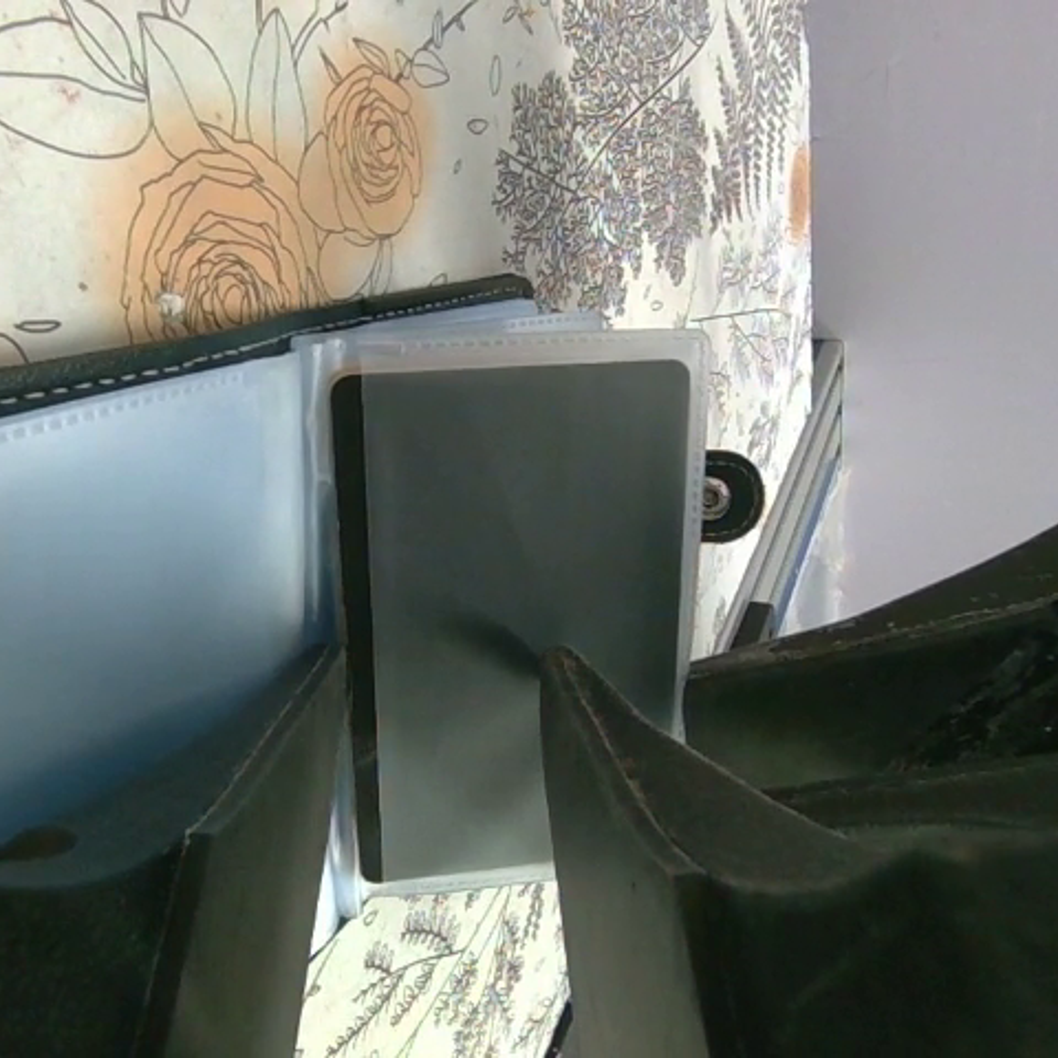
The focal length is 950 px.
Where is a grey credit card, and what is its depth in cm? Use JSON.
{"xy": [516, 486], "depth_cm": 14.2}
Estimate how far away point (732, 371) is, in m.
0.358
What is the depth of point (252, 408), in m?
0.124
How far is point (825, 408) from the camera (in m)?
0.532
